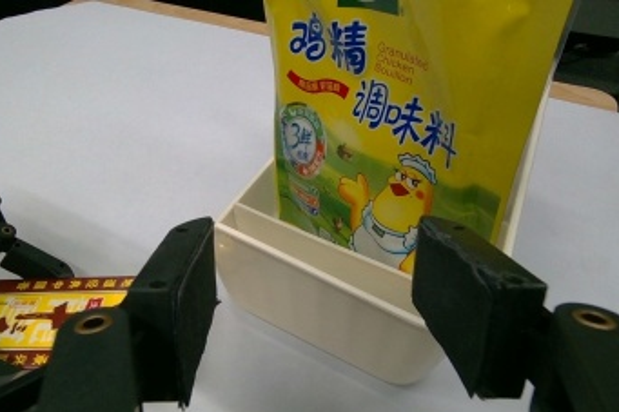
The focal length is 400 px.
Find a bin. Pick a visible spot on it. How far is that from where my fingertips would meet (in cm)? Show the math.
Where the fingertips would meet: at (312, 240), depth: about 11.2 cm
Bin: at (324, 293), depth: about 17.1 cm
Forward = object depth - fingertip depth = 17.1 - 11.2 = 5.9 cm
Right of the fingertips: about 1.0 cm
Down from the fingertips: about 2.6 cm
Total distance = sqrt(forward^2 + right^2 + down^2) = sqrt(5.9^2 + 1.0^2 + 2.6^2) = 6.5 cm
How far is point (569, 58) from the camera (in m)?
1.732
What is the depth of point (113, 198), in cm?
32.0
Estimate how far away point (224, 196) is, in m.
0.317
